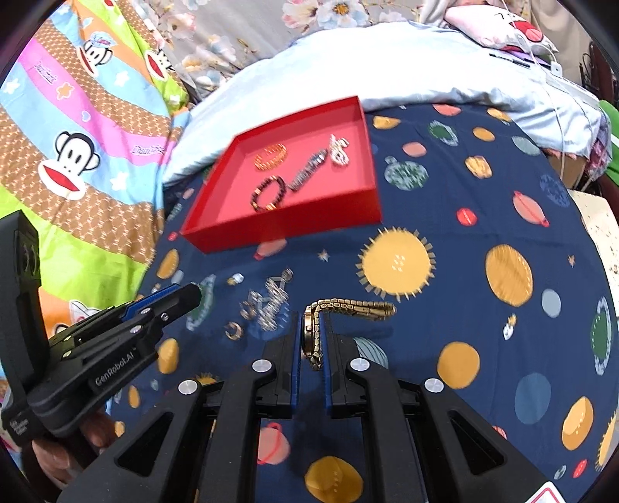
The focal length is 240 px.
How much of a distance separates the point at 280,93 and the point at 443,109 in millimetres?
382

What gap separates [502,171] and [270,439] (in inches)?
14.68

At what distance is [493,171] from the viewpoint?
209mm

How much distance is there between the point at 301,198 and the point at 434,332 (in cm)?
21.7

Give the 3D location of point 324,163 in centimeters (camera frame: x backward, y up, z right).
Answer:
(-31.7, 13.6, 1.9)

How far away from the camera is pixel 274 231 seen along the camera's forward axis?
0.255 metres

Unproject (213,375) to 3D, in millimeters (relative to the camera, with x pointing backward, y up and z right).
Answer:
(-215, -120, -101)

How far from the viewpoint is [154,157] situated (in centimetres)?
51.4

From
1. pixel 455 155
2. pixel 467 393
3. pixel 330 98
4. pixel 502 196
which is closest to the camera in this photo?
pixel 467 393

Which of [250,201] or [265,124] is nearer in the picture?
[250,201]

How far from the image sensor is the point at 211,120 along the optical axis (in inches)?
22.55

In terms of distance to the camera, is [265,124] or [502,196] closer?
[502,196]

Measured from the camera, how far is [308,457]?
14.6cm

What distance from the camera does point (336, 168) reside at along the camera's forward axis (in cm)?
30.2

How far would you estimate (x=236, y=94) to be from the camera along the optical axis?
25.75 inches

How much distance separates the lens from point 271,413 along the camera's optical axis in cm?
6.2

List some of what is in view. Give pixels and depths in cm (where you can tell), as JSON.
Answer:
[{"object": "red tray", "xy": [278, 231], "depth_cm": 25.6}, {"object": "small gold hook", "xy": [234, 330], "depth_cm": 23.4}, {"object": "gold watch", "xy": [360, 307], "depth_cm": 13.3}, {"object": "monkey-print blanket", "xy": [77, 162]}]

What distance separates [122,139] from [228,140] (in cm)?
42.0
